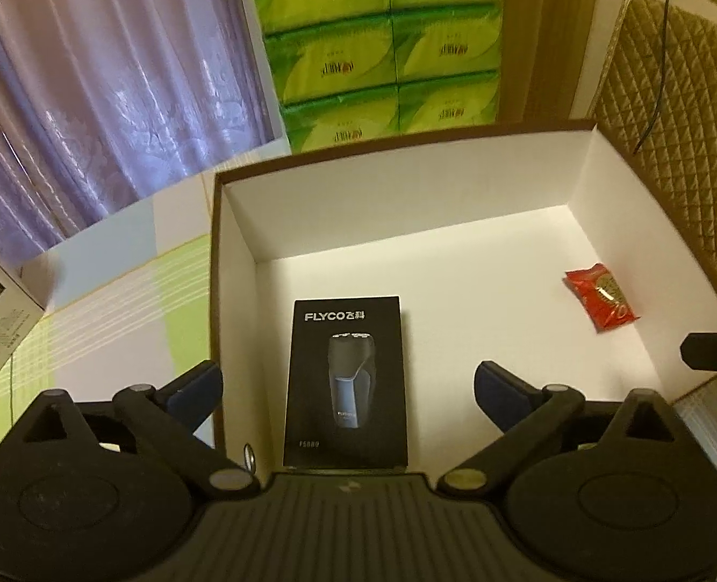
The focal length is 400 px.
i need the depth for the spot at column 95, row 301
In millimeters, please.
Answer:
368 mm
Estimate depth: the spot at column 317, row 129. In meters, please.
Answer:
0.417 m
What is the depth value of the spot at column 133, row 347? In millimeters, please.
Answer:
337 mm
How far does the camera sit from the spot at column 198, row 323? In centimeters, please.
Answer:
34.9 cm
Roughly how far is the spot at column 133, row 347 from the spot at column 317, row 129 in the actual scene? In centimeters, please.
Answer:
29.9 cm
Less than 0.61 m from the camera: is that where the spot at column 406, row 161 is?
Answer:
yes
